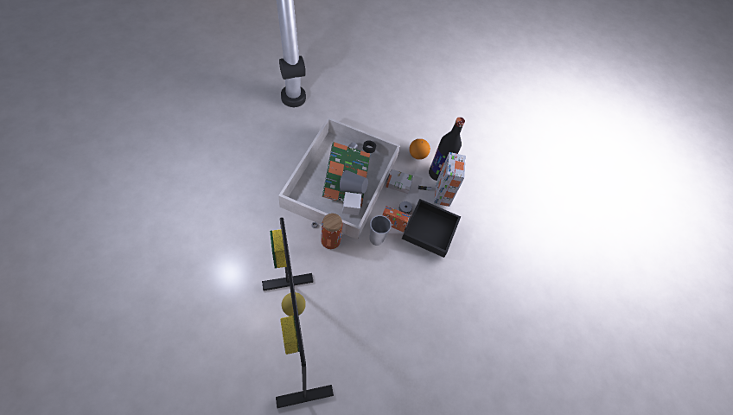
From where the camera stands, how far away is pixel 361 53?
6.754ft

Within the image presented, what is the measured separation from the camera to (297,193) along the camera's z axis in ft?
5.337

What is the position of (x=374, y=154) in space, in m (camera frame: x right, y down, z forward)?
(0.032, -0.207, 1.759)

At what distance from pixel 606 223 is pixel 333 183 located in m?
1.047

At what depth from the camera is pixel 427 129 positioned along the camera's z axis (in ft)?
6.107

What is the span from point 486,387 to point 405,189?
0.715 metres

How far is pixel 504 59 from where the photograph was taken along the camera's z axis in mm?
2148

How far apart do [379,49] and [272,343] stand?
1397 mm

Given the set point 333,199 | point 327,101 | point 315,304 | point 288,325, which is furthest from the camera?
point 327,101

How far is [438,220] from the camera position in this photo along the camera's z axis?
1.632 meters

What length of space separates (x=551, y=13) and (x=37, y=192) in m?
2.466

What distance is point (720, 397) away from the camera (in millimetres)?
1413

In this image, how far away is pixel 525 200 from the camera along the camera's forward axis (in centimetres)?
172.8

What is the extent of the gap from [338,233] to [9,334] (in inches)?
38.55

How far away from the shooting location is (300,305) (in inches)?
42.65

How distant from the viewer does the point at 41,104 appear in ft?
5.607

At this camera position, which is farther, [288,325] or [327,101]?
[327,101]

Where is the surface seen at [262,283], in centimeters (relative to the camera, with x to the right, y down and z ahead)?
(-33.0, 24.0, 142.9)

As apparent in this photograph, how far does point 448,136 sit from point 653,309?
3.030ft

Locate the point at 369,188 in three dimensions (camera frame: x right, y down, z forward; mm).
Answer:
(11, -72, 1673)

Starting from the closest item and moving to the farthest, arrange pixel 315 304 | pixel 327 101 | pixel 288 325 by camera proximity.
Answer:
pixel 288 325 → pixel 315 304 → pixel 327 101

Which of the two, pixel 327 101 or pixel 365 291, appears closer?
pixel 365 291

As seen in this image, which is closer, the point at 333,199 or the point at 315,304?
the point at 315,304
